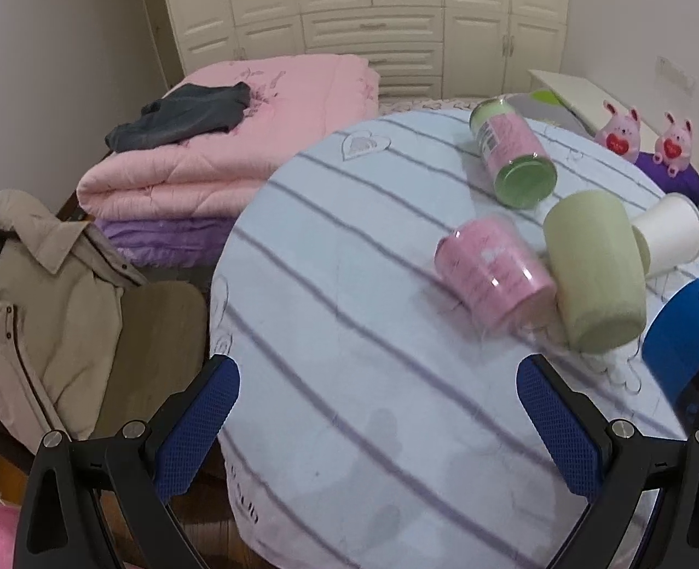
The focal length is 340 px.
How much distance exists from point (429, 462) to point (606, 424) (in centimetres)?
13.1

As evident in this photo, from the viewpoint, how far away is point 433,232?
0.289m

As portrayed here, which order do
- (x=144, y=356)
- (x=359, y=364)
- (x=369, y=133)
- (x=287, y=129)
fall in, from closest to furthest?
(x=359, y=364), (x=369, y=133), (x=144, y=356), (x=287, y=129)

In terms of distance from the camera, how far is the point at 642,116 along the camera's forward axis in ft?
3.001

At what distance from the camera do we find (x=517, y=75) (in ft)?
5.140

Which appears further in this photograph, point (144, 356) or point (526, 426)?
point (144, 356)

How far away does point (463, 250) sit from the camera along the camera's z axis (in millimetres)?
209

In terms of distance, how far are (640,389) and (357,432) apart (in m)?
0.208

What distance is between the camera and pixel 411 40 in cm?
149.1

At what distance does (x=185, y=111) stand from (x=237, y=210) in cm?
37.7

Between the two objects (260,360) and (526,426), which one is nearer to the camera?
(526,426)

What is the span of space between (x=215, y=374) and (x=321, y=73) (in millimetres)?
1283

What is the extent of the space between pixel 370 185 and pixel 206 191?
0.631 meters

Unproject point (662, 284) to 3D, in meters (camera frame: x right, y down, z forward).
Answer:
(0.294, 0.007, 0.216)

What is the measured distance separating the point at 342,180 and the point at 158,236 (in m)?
0.798

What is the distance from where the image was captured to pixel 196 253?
3.061ft

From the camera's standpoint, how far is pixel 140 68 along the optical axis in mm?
2291

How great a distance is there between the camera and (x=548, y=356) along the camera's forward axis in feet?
0.667

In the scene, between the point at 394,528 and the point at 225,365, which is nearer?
the point at 225,365

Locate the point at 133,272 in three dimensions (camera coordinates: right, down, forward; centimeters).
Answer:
(-52.1, -2.0, 69.2)

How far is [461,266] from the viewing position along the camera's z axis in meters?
0.212

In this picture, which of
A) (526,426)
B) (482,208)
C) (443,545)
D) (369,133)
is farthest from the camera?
(369,133)

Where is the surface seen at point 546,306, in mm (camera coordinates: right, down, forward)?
(137, 18, 208)
